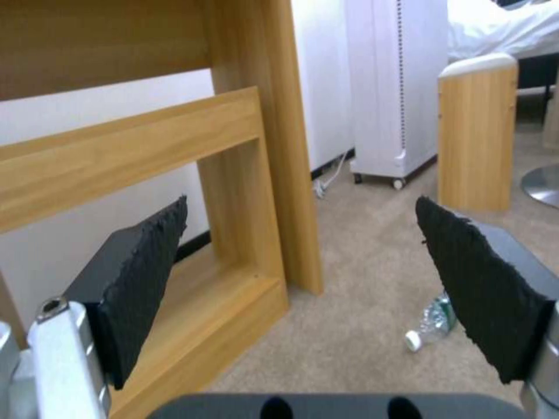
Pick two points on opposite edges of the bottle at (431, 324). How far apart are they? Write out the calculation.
Real span ≈ 5.9 cm
Opposite edges: (423, 316), (443, 336)
Apparent span = √((443 - 423)² + (336 - 316)²) = 28 px
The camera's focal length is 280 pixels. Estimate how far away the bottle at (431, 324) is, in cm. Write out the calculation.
Depth = focal length · real span / apparent span = 280 · 5.9 / 28 = 59.0 cm
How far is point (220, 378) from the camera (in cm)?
67.4
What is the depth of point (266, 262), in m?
0.799
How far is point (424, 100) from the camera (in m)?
1.383
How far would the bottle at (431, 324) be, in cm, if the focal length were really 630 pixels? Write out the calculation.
Depth = focal length · real span / apparent span = 630 · 5.9 / 28 = 132.8 cm
